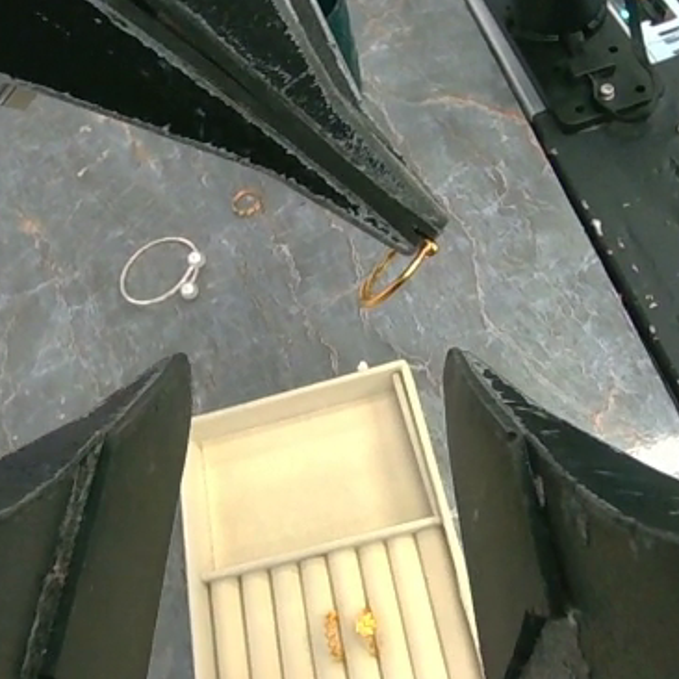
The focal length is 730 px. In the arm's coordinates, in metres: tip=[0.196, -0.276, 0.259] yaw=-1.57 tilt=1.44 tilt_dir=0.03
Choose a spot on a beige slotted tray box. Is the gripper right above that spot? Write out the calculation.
Beige slotted tray box: pixel (316, 511)
Spot straight below the gripper: (470, 578)
Gap right in the image: about -0.076 m
Gap up in the image: about 0.037 m
Image right, in the arm's axes = (cos(yaw), sin(yaw)) = (cos(-1.57), sin(-1.57)) = (0.001, -1.000)
Image up, in the arm's axes = (-sin(yaw), cos(yaw)) = (1.000, 0.001)
Move = gap right * image right + gap up * image up = -0.076 * (0.001, -1.000) + 0.037 * (1.000, 0.001) = (0.037, 0.076) m
New position = tip + move = (0.196, -0.276) + (0.037, 0.076) = (0.233, -0.200) m
Length of the move = sqrt(0.037^2 + 0.076^2) = 0.085 m
Lined up (within 0.02 m)? 0.085 >= 0.02, so no
